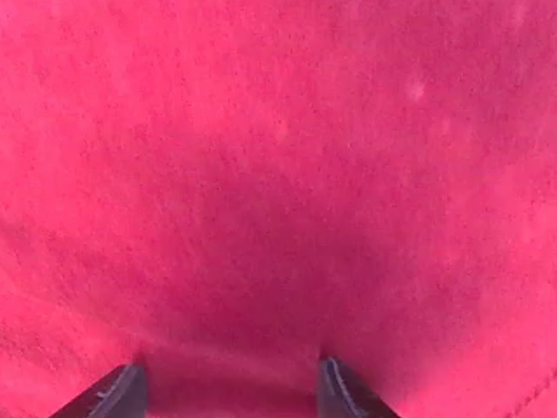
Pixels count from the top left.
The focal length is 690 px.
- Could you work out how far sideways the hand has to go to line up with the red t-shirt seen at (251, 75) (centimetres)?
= right: 0.5
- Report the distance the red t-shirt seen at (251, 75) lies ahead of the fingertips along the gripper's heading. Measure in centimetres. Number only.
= 1.8
